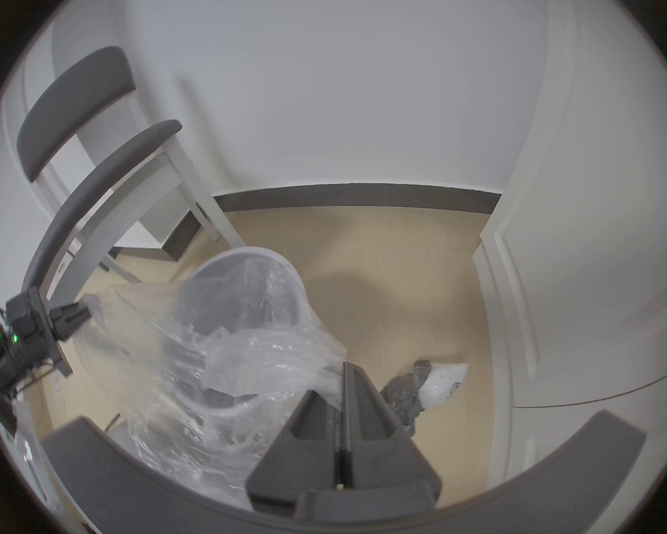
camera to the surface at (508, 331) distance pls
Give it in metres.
Approximately 0.264 m.
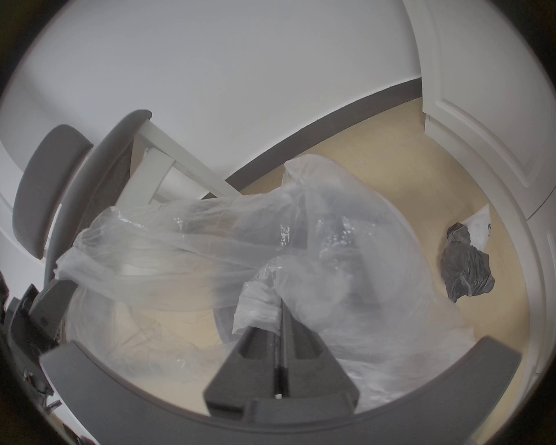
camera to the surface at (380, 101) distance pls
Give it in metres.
Approximately 0.403 m.
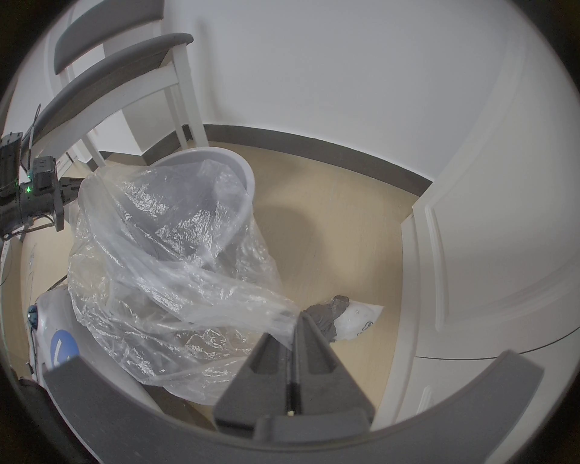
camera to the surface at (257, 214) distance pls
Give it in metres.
Approximately 0.452 m.
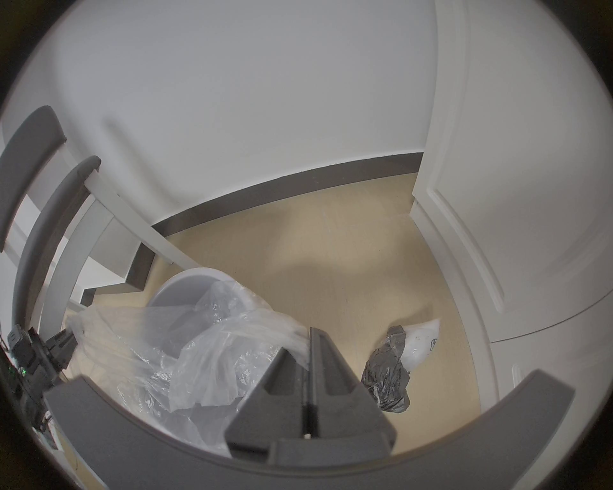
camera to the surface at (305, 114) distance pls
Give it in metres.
Approximately 0.379 m.
